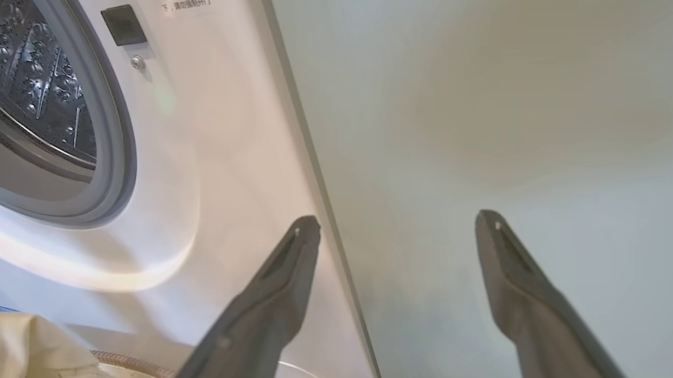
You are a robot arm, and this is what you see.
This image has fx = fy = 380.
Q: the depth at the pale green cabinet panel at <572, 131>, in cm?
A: around 17 centimetres
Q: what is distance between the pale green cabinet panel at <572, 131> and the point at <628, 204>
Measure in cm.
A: around 6 centimetres
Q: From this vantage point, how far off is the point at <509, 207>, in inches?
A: around 8 inches
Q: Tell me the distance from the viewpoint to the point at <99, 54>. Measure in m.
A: around 0.27 metres
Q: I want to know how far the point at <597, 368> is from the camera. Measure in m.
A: around 0.06 metres
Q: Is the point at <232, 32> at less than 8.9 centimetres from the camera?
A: no
